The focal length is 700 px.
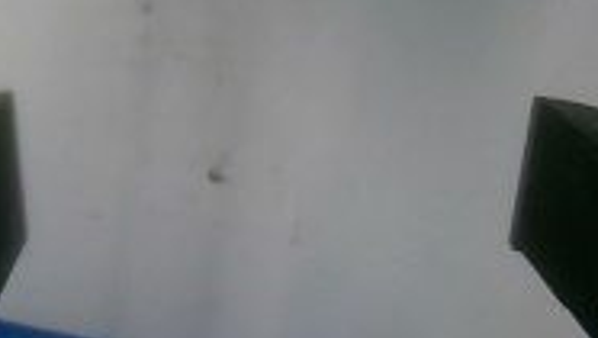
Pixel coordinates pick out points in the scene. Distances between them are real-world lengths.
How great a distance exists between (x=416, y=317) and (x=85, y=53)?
0.18 metres

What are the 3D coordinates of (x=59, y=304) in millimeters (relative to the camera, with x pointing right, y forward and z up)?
(-109, 310, -61)

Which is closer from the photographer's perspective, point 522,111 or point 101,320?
point 522,111

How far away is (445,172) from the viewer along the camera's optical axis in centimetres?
29.0

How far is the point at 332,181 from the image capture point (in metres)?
0.29

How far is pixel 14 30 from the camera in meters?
0.28

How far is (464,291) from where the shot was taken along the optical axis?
30.2 cm

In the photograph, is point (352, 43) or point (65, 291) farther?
point (65, 291)

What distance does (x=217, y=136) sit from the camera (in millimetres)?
289

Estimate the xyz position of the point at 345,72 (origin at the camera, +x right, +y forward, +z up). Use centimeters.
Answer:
(1.8, 28.2, 3.9)

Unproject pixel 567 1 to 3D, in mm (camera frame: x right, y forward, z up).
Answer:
(99, 274, 63)

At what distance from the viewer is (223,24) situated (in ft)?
0.91

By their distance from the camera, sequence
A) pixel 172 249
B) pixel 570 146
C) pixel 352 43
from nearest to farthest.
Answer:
pixel 570 146
pixel 352 43
pixel 172 249

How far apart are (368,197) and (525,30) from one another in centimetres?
8.8

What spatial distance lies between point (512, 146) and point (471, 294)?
0.06 meters

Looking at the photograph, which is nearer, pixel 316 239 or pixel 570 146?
pixel 570 146

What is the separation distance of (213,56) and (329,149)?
6.0 centimetres

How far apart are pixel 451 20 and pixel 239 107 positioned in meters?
0.09

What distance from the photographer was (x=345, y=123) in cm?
28.7

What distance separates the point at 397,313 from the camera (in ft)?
1.00

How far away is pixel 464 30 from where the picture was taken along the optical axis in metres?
0.28

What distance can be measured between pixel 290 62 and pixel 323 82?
1.5 centimetres

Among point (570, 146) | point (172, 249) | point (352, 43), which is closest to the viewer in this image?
point (570, 146)
